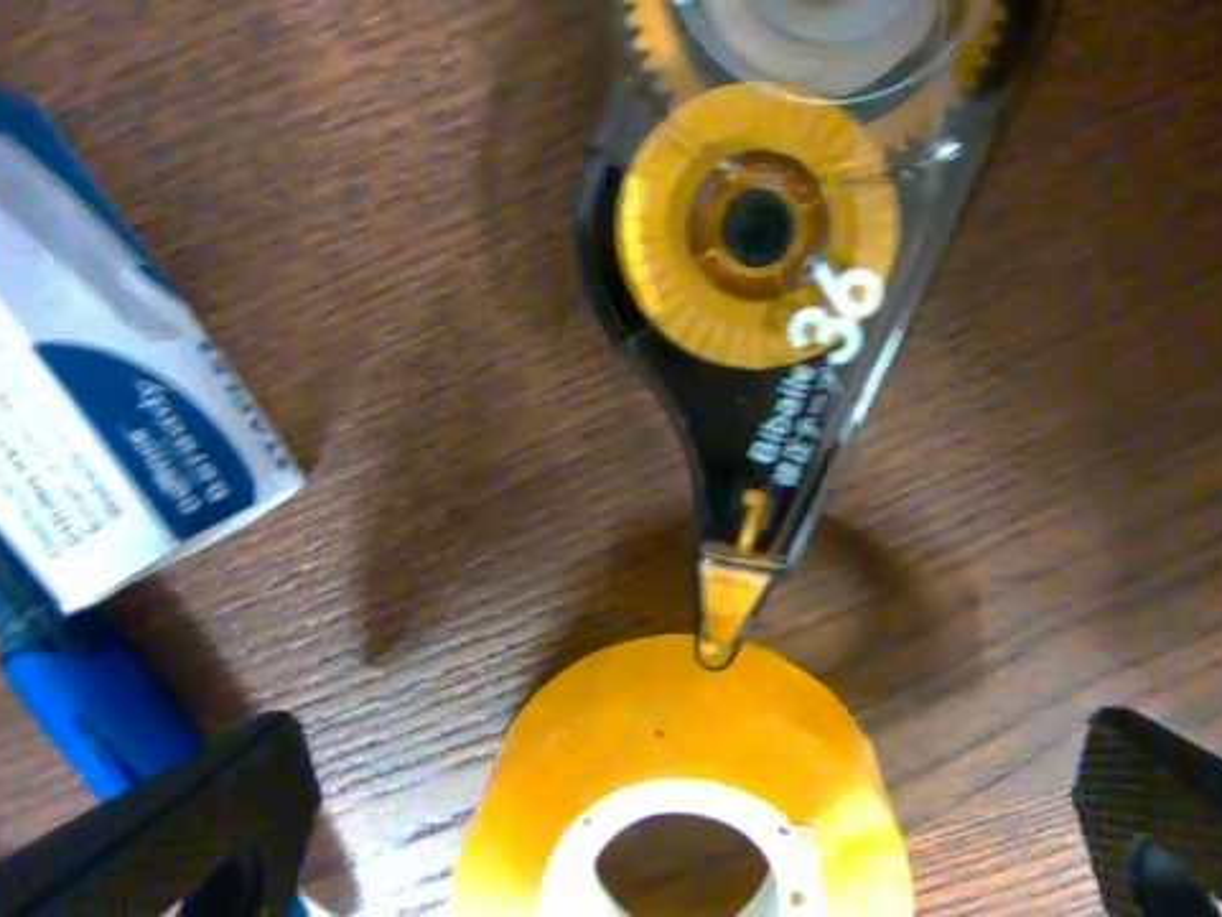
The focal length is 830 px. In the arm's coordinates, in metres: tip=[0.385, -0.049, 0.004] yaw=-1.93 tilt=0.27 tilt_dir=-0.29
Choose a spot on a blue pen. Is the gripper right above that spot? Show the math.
Blue pen: pixel (70, 699)
Spot straight below the gripper: (697, 753)
Offset right in the picture ~ -0.075 m
Offset up in the picture ~ 0.004 m
Picture right, in the arm's axes = (cos(yaw), sin(yaw)) = (cos(-1.93), sin(-1.93)) = (-0.352, -0.936)
Picture up, in the arm's axes = (-sin(yaw), cos(yaw)) = (0.936, -0.352)
Move = offset right * picture right + offset up * picture up = -0.075 * (-0.352, -0.936) + 0.004 * (0.936, -0.352) = (0.030, 0.069) m
New position = tip + move = (0.385, -0.049) + (0.030, 0.069) = (0.415, 0.020) m
Distance to move = sqrt(0.030**2 + 0.069**2) = 0.075 m
Lined up (within 0.02 m)? 0.075 >= 0.02, so no
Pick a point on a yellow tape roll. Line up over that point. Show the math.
Yellow tape roll: pixel (681, 765)
Spot straight below the gripper: (697, 753)
Offset right in the picture ~ -0.002 m
Offset up in the picture ~ 0.000 m
Picture right, in the arm's axes = (cos(yaw), sin(yaw)) = (cos(-1.93), sin(-1.93)) = (-0.352, -0.936)
Picture up, in the arm's axes = (-sin(yaw), cos(yaw)) = (0.936, -0.352)
Move = offset right * picture right + offset up * picture up = -0.002 * (-0.352, -0.936) + 0.000 * (0.936, -0.352) = (0.001, 0.002) m
New position = tip + move = (0.385, -0.049) + (0.001, 0.002) = (0.386, -0.047) m
Distance to move = sqrt(0.001**2 + 0.002**2) = 0.002 m
Lined up already (within 0.02 m)? 0.002 < 0.02, so yes
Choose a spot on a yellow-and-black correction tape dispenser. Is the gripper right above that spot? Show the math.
Yellow-and-black correction tape dispenser: pixel (770, 255)
Spot straight below the gripper: (697, 753)
Offset right in the picture ~ 0.007 m
Offset up in the picture ~ 0.056 m
Picture right, in the arm's axes = (cos(yaw), sin(yaw)) = (cos(-1.93), sin(-1.93)) = (-0.352, -0.936)
Picture up, in the arm's axes = (-sin(yaw), cos(yaw)) = (0.936, -0.352)
Move = offset right * picture right + offset up * picture up = 0.007 * (-0.352, -0.936) + 0.056 * (0.936, -0.352) = (0.050, -0.026) m
New position = tip + move = (0.385, -0.049) + (0.050, -0.026) = (0.435, -0.075) m
Distance to move = sqrt(0.050**2 + (-0.026)**2) = 0.056 m
Lined up (within 0.02 m)? 0.056 >= 0.02, so no
